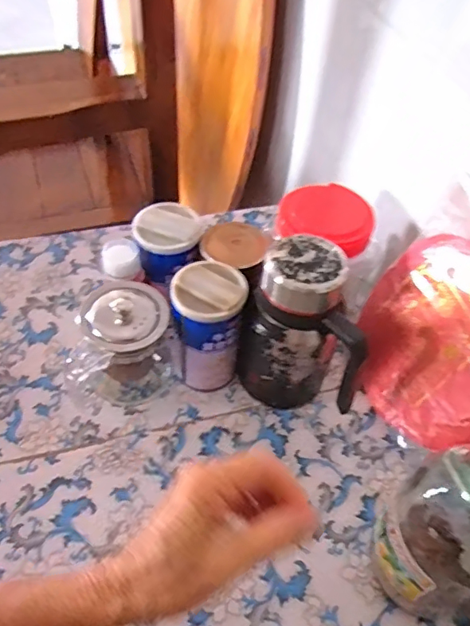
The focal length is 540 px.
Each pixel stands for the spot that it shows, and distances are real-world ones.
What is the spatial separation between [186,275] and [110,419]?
161mm

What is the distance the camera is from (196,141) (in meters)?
1.120

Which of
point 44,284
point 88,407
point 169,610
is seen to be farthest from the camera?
point 44,284

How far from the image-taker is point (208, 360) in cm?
50.6

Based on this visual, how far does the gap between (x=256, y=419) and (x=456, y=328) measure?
202 millimetres

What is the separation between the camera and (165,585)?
27.0cm

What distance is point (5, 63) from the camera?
47.52 inches

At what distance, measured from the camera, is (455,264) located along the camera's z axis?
46.1 cm

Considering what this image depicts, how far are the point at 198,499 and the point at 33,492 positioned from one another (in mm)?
248

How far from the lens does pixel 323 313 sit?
17.49 inches

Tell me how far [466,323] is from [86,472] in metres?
0.352

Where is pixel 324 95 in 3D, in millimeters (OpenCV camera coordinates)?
(115, -279, 688)

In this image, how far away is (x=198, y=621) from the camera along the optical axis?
41.2 cm

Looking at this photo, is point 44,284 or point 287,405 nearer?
point 287,405

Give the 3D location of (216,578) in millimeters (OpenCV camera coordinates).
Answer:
(-10, 136, 276)

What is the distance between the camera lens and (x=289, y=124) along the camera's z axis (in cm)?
80.8

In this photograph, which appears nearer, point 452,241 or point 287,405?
point 452,241

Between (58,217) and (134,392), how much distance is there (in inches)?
18.51

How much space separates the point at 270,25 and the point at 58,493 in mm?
626

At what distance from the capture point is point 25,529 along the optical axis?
1.466 feet

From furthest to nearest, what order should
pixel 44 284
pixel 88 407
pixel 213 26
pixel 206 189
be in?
pixel 206 189, pixel 213 26, pixel 44 284, pixel 88 407

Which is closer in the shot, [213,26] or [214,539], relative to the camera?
[214,539]

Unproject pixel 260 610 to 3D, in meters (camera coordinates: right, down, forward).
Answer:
(0.020, 0.233, 0.421)
